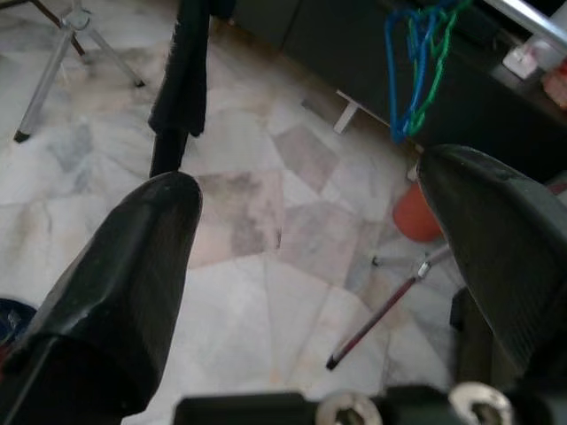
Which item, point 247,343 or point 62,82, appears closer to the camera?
point 247,343

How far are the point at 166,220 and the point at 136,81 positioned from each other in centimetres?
135.7

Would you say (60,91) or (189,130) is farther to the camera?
(60,91)

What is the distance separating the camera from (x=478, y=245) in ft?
0.256

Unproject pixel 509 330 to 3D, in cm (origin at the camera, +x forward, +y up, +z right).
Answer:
(7.1, -2.4, 4.4)

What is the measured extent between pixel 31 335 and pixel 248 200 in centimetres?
111.1

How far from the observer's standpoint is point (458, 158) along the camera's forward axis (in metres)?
0.088

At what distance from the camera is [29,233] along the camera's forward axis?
34.65 inches

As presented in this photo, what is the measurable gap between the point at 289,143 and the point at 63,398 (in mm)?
1358

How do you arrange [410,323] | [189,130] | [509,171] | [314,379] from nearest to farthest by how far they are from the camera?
[509,171] → [189,130] → [314,379] → [410,323]

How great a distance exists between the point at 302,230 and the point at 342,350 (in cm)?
39.8

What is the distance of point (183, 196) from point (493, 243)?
0.223 feet

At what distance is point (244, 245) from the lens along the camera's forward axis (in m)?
1.074

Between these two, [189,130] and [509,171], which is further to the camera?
[189,130]

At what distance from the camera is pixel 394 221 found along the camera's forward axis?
1.357 meters

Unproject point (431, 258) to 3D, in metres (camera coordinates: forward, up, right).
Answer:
(0.813, -0.110, 0.331)

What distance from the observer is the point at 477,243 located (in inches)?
3.08

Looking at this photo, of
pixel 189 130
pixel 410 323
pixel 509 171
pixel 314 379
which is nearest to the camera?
pixel 509 171

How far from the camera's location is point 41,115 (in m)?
1.069

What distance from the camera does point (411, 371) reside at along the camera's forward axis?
1.039 meters

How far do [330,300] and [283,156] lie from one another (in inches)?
22.03

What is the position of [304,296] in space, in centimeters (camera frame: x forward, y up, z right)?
(105.0, -25.3, 5.5)

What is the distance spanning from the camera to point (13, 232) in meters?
0.869
